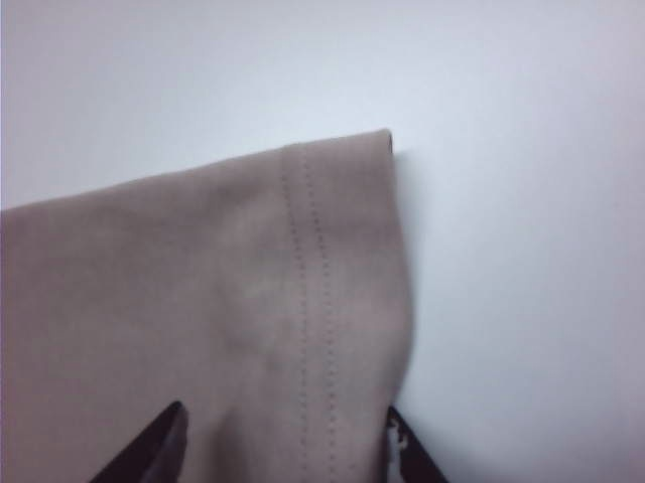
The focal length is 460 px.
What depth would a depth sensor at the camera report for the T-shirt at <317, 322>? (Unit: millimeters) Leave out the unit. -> 103
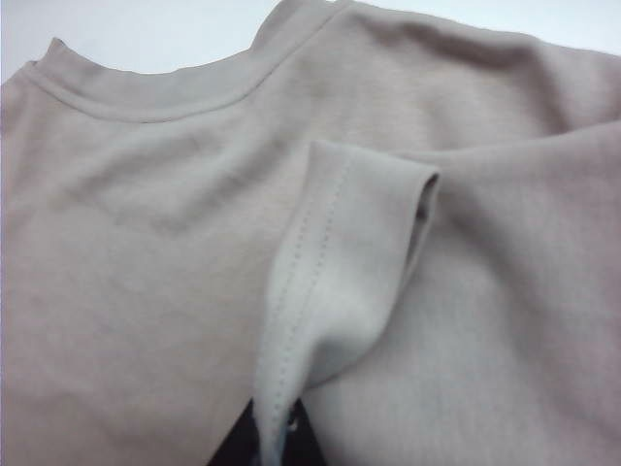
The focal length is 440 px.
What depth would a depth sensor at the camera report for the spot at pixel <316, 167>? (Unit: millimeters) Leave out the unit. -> 168
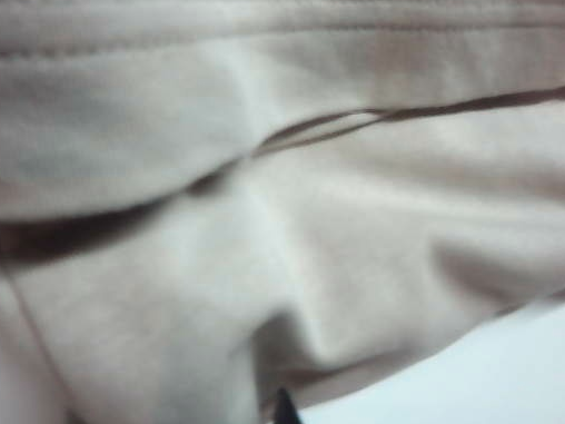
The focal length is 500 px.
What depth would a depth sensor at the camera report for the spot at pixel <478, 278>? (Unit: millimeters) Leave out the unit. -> 134
